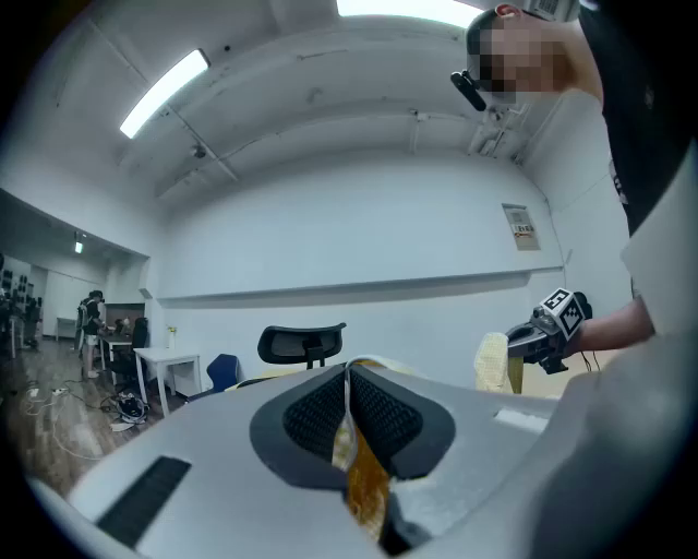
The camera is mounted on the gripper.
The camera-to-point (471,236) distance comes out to 1.3 meters.
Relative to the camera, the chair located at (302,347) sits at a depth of 0.6 meters.
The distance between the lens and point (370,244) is 1.4 meters.
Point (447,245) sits 1.3 meters from the camera.
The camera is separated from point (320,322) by 1.4 meters.
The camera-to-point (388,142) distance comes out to 1.5 meters.
